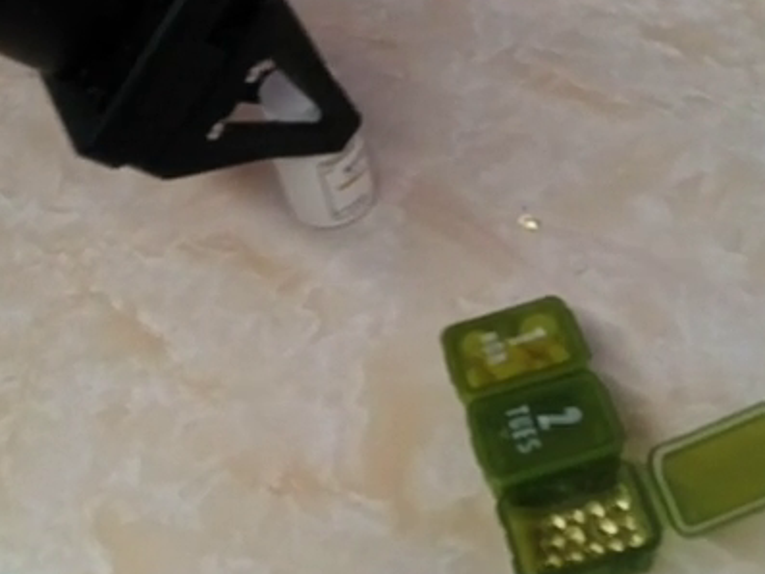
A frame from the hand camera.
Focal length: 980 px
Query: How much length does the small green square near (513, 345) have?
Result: Roughly 1.6 inches at its longest.
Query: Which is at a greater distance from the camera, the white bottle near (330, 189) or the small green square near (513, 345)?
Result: I'd go with the white bottle.
